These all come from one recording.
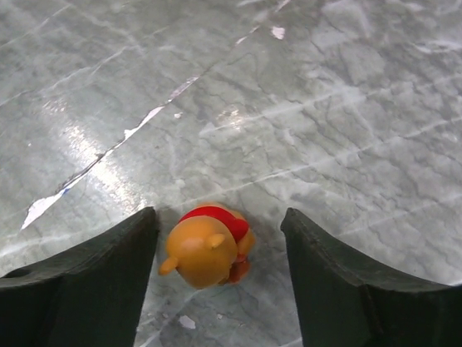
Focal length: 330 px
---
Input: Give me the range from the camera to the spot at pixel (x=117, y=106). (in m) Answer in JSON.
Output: {"value_m": 0.154}
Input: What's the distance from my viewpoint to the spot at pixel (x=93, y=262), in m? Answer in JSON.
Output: {"value_m": 0.085}
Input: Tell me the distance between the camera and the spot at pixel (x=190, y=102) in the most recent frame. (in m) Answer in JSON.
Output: {"value_m": 0.154}
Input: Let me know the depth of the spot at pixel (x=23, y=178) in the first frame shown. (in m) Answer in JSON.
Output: {"value_m": 0.154}
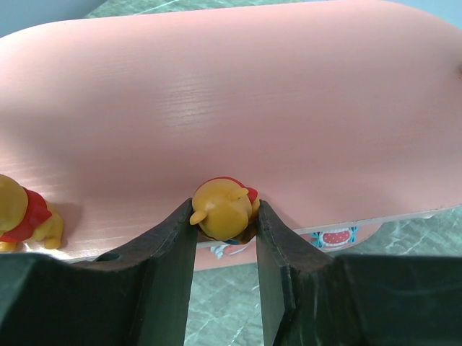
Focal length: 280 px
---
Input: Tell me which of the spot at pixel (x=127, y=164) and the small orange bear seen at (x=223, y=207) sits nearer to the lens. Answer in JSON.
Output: {"value": "small orange bear seen at (x=223, y=207)"}
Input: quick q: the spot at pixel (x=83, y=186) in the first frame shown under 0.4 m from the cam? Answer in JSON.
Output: {"value": true}
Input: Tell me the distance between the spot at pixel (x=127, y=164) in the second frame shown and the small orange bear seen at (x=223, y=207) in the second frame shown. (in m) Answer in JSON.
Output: {"value_m": 0.087}
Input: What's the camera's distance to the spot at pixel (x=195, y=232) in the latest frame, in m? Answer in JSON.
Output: {"value_m": 0.134}
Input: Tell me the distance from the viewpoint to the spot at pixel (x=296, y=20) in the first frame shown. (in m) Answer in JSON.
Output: {"value_m": 0.154}
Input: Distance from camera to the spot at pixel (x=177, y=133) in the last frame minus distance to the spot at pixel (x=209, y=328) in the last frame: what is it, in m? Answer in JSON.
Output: {"value_m": -0.128}
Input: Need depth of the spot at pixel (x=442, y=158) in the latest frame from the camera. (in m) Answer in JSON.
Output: {"value_m": 0.172}
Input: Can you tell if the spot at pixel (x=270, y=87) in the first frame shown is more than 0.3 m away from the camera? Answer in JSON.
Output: {"value": false}
